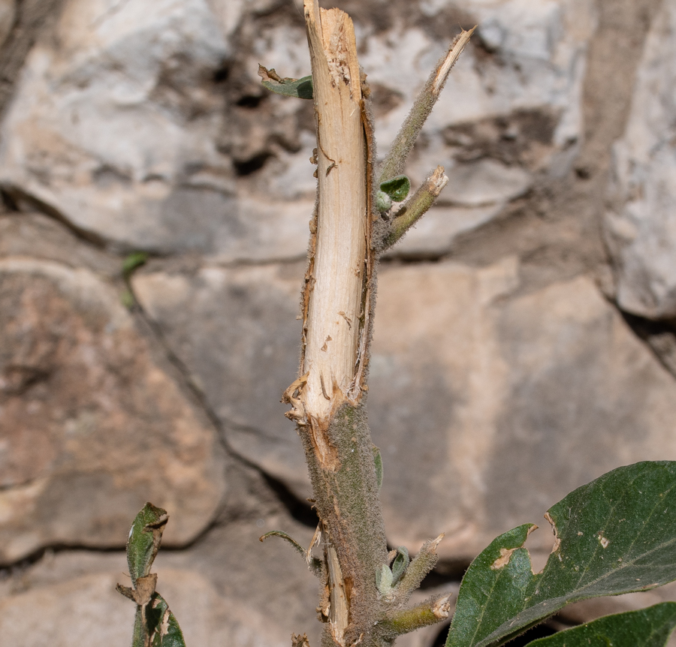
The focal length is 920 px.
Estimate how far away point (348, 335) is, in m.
0.175
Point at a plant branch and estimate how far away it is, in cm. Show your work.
Pixel: (422, 109)
Edge pixels: (381, 182), (473, 27)
Span in pixels = √((473 - 381)² + (182 - 27)²) = 180 px
Real span ≈ 3.4 cm
Depth = focal length × real span / span in pixels = 920 × 3.4 / 180 = 17.4 cm
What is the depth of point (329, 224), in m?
0.173
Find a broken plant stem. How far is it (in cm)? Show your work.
Pixel: (347, 347)
Edge pixels: (338, 9), (356, 644)
Span in pixels = √((356 - 338)² + (644 - 9)²) = 635 px
Real span ≈ 12.1 cm
Depth = focal length × real span / span in pixels = 920 × 12.1 / 635 = 17.5 cm
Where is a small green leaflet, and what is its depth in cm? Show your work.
Pixel: (145, 540)
Edge pixels: (133, 584), (154, 506)
Span in pixels = √((154 - 133)² + (584 - 506)²) = 81 px
Real span ≈ 1.6 cm
Depth = focal length × real span / span in pixels = 920 × 1.6 / 81 = 18.2 cm
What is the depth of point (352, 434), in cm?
17.5
